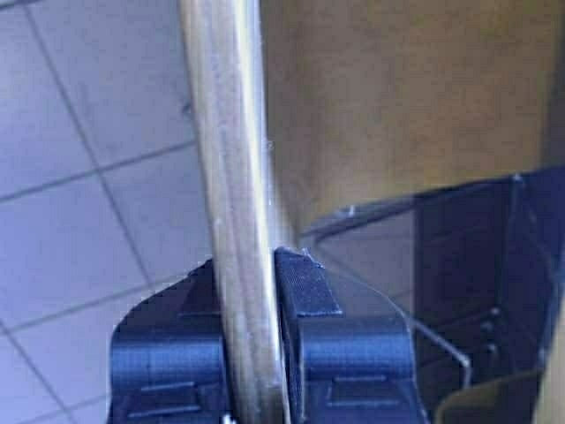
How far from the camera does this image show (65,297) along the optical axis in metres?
1.012

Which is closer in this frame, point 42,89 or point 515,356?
point 42,89

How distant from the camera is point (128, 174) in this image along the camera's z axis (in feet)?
2.938

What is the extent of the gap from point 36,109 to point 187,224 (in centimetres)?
29.8

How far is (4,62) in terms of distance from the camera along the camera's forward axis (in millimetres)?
753

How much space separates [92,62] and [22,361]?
0.595m

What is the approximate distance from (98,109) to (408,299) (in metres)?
0.769

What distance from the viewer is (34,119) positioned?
0.809 m

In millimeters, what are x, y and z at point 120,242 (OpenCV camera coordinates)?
(-271, 24, 966)

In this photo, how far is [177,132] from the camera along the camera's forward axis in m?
0.873

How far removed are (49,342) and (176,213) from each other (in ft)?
1.169

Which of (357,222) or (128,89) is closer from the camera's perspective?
(128,89)

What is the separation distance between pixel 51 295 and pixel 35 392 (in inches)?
9.79

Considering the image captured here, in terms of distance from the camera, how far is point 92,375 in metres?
1.136

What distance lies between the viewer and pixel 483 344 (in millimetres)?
1440

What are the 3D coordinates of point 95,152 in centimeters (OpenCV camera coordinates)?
(-27.8, -11.2, 86.0)

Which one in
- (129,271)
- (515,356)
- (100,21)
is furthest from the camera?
(515,356)

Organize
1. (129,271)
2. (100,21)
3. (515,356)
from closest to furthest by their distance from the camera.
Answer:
(100,21) → (129,271) → (515,356)

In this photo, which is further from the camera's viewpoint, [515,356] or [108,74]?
[515,356]

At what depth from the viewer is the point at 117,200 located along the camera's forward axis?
91.8 centimetres

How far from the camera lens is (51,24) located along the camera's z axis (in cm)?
74.1

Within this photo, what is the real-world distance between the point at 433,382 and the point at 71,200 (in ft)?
3.266

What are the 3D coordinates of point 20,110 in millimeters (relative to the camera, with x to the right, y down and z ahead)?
(-361, -161, 798)
